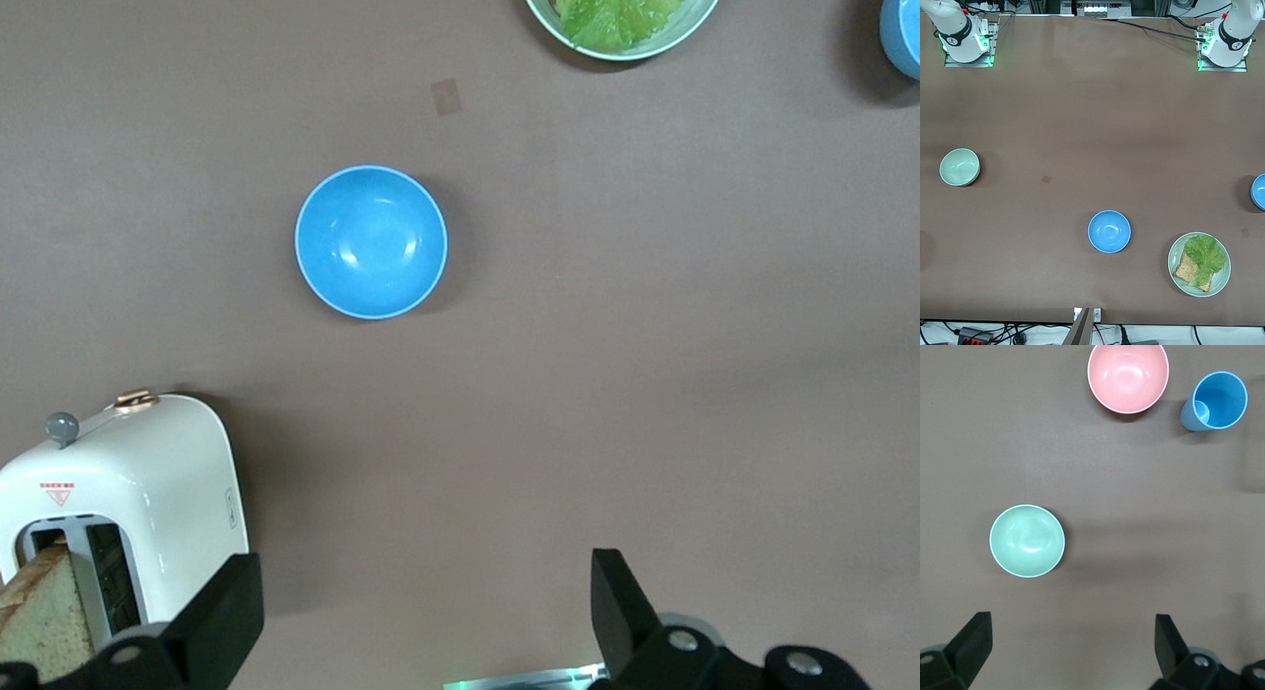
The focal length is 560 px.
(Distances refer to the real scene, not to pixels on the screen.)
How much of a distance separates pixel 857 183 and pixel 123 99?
0.710 metres

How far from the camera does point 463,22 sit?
0.509 meters

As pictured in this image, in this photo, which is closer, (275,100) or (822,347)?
(275,100)

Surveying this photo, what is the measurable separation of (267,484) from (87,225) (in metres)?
0.313

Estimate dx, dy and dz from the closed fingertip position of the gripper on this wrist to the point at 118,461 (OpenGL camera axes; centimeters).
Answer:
(-25.7, -2.3, -26.2)

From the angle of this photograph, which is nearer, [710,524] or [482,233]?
[482,233]

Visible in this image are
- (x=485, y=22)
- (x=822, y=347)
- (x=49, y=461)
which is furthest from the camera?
(x=822, y=347)

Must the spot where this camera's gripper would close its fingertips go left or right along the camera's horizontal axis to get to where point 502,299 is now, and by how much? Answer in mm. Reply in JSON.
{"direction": "right", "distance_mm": 48}

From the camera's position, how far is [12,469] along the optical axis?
0.416 metres

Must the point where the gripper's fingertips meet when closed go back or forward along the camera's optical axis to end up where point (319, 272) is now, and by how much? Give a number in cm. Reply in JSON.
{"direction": "forward", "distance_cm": 35.1}

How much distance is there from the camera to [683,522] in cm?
61.4

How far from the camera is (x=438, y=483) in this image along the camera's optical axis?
0.598 metres

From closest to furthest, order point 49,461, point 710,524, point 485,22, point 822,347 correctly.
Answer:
point 49,461 < point 485,22 < point 822,347 < point 710,524

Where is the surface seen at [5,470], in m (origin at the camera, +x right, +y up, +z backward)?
(-0.345, -0.090, -0.416)

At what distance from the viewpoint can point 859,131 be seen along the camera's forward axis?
0.537 metres

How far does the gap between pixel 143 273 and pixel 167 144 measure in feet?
0.417

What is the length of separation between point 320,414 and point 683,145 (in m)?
0.450

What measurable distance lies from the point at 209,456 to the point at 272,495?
0.095 m

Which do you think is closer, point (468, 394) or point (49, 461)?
point (49, 461)

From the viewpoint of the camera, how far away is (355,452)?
58.9 centimetres

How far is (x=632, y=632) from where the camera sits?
0.113m

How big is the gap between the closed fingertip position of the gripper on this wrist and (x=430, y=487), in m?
0.443

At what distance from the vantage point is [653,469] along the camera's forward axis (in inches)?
23.64

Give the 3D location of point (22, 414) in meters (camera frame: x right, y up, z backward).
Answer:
(-0.458, -0.066, -0.572)

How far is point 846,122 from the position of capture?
1.754 feet

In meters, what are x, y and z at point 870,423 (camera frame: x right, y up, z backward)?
(0.438, -0.078, -0.596)

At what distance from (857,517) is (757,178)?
39.5 cm
